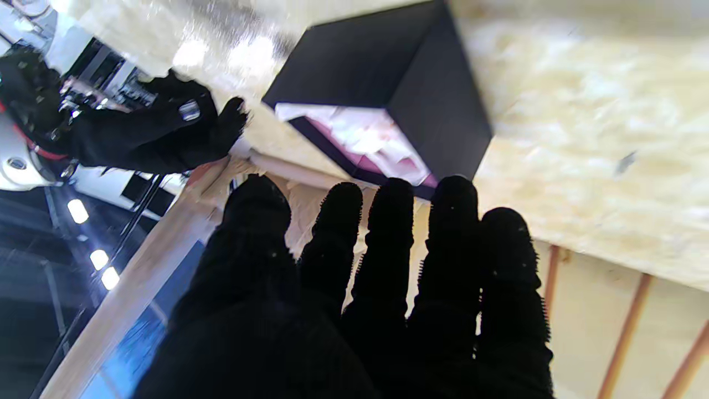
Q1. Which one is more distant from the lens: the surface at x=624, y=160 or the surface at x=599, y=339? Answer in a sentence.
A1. Of the surface at x=624, y=160 and the surface at x=599, y=339, the more remote from the camera is the surface at x=599, y=339.

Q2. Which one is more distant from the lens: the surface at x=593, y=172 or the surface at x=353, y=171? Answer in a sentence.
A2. Of the surface at x=593, y=172 and the surface at x=353, y=171, the more remote from the camera is the surface at x=353, y=171.

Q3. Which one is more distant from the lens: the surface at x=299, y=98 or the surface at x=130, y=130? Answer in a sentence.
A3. Of the surface at x=299, y=98 and the surface at x=130, y=130, the more remote from the camera is the surface at x=130, y=130.

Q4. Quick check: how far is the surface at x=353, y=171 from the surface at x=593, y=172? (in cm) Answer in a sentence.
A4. The surface at x=353, y=171 and the surface at x=593, y=172 sit about 20.8 cm from each other.

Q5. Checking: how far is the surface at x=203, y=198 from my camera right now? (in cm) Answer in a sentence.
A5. The distance between the lens and the surface at x=203, y=198 is 90.3 cm.

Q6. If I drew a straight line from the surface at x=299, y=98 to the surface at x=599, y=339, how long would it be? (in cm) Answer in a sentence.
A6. The vector from the surface at x=299, y=98 to the surface at x=599, y=339 has a length of 45.0 cm.

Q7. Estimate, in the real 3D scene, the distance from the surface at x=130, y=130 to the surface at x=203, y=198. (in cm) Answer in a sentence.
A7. As the crow flies, the surface at x=130, y=130 to the surface at x=203, y=198 is 68.9 cm.

